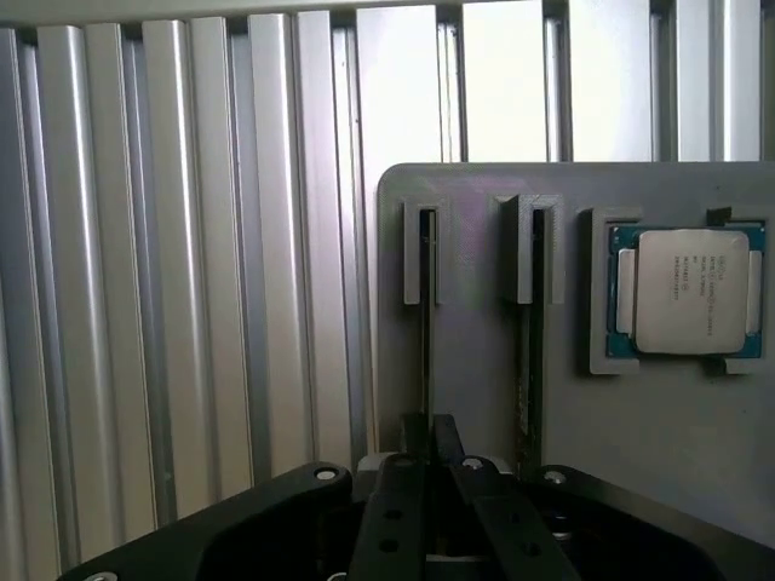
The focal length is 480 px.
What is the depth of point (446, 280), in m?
0.173
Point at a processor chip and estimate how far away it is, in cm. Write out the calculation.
Location: (693, 271)
Endpoints: (689, 353), (694, 228)
Size in the image = √((694 - 689)² + (353 - 228)²) = 125 px
Physical size ≈ 4.2 cm
Distance = focal length · physical size / size in the image = 480 · 4.2 / 125 = 16.1 cm
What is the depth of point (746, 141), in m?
0.178
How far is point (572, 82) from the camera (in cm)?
17.8
